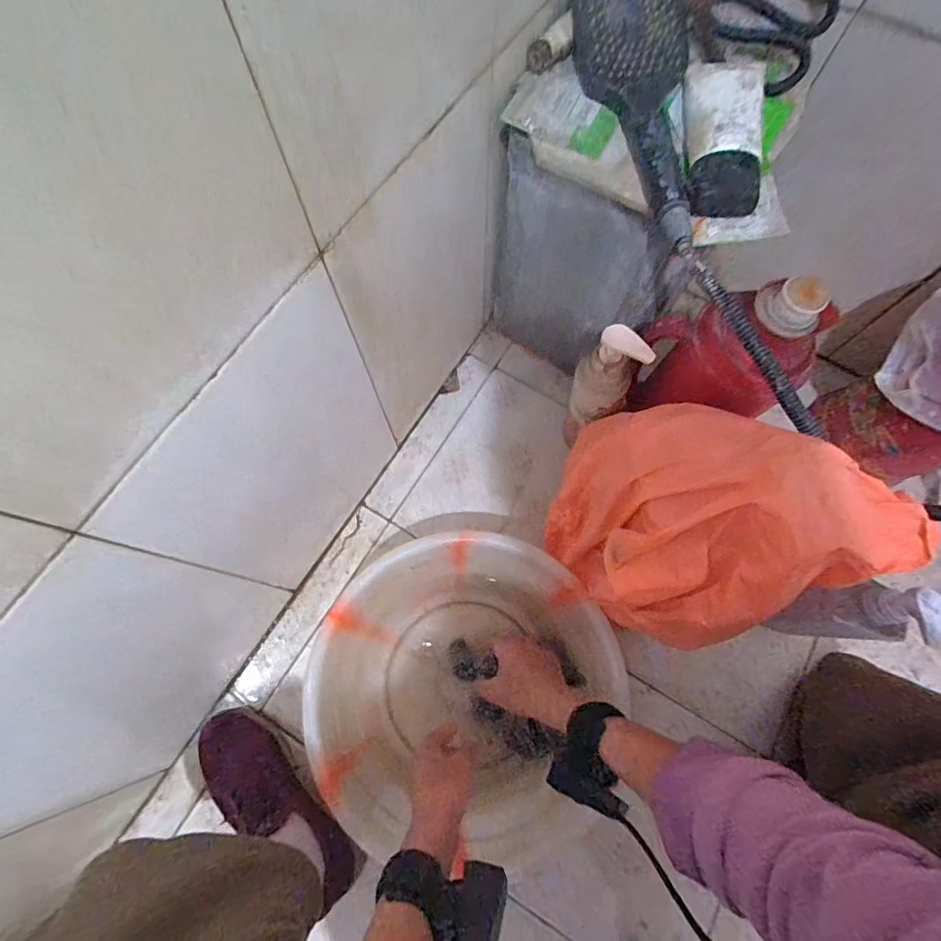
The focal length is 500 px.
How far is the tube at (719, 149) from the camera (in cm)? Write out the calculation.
Endpoints: (724, 62), (724, 217)
True size ≈ 14.0 cm
Size in the image = 217 - 62 = 155 px
Depth = focal length × true size / size in the image = 500 × 14.0 / 155 = 45.2 cm
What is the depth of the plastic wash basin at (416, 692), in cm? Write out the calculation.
Endpoints: (478, 531), (478, 859)
True size ≈ 39.4 cm
Size in the image = 859 - 531 = 328 px
Depth = focal length × true size / size in the image = 500 × 39.4 / 328 = 60.1 cm
